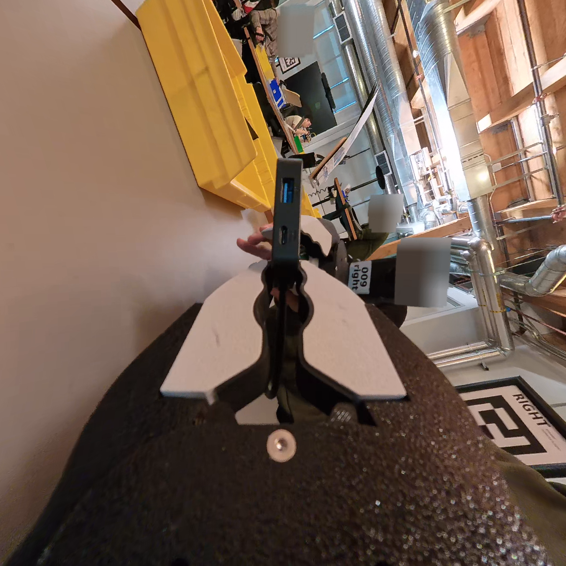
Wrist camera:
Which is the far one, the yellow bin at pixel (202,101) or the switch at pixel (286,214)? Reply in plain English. I think the yellow bin.
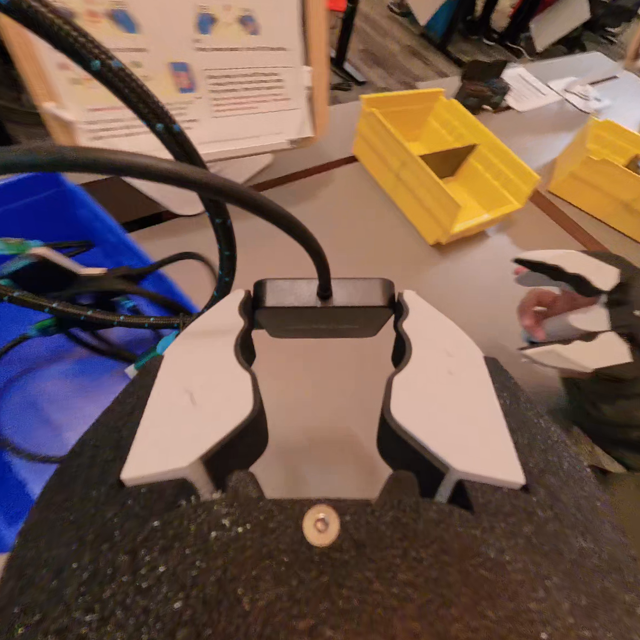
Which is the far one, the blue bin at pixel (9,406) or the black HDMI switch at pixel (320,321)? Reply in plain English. I think the blue bin.
